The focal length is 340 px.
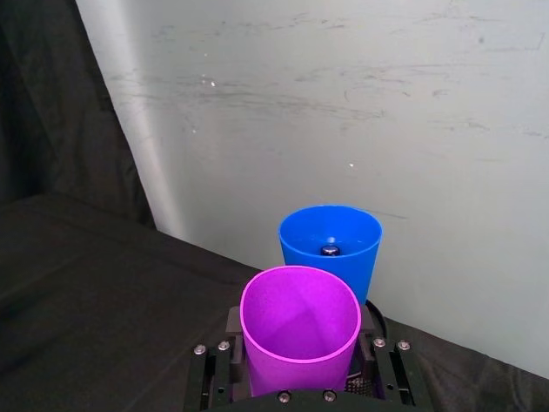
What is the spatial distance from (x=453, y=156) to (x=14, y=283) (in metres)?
0.69

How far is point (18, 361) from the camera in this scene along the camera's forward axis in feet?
1.18

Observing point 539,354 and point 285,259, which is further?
point 539,354

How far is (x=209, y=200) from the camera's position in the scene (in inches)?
37.48

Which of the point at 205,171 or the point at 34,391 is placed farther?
the point at 205,171

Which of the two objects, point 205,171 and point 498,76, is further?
point 205,171

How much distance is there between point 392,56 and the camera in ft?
1.75

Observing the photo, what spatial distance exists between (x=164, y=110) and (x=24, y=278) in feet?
1.75

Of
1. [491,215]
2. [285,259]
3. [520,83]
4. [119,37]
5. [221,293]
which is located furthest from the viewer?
[119,37]

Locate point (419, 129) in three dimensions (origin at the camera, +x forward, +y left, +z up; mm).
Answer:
(561, -238, 126)

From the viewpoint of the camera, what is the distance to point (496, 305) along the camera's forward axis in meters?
0.63

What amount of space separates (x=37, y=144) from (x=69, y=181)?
0.11 m

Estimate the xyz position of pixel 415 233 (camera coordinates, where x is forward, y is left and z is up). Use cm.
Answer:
(64.9, -26.7, -5.3)

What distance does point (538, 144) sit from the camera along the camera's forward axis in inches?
18.98

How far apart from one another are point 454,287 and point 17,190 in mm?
935

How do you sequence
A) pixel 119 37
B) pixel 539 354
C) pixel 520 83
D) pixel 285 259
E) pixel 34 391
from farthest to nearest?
1. pixel 119 37
2. pixel 539 354
3. pixel 520 83
4. pixel 34 391
5. pixel 285 259

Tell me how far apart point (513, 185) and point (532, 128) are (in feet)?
0.29

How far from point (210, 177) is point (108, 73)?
1.269ft

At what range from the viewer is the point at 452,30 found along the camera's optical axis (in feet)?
1.57

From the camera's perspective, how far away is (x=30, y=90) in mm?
731

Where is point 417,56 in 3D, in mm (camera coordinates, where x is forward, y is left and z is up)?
(516, -216, 227)

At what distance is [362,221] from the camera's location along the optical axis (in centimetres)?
23.4

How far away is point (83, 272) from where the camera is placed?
0.49 m
